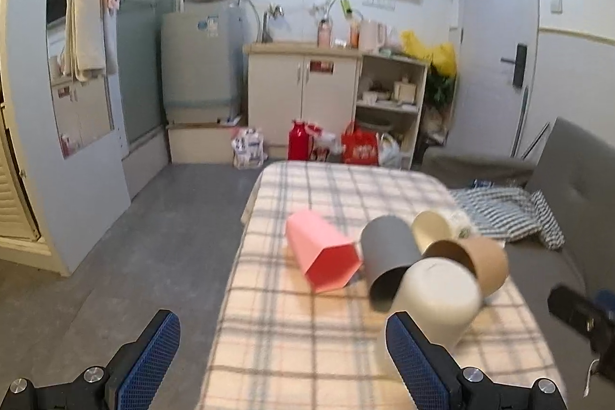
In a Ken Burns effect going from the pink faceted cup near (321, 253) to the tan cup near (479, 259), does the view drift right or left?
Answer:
right
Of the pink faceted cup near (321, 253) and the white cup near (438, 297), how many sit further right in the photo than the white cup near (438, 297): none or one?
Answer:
none
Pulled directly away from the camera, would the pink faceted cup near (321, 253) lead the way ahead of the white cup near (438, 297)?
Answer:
yes
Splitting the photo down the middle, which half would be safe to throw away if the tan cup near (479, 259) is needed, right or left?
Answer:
left
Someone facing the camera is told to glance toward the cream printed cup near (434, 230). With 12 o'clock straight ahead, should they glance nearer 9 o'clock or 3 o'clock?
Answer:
9 o'clock
